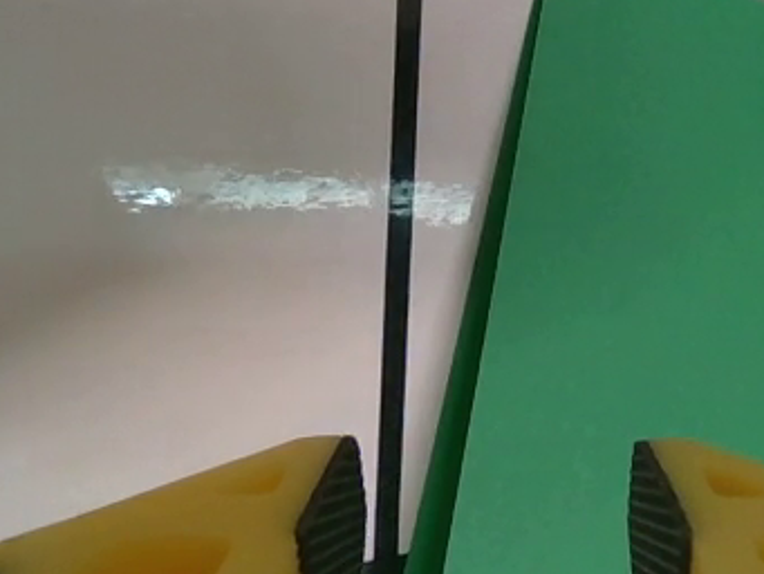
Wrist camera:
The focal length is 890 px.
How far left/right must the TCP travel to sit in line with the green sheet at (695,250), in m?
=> Right 0.035 m
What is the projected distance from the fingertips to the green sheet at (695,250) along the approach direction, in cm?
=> 6.2 cm
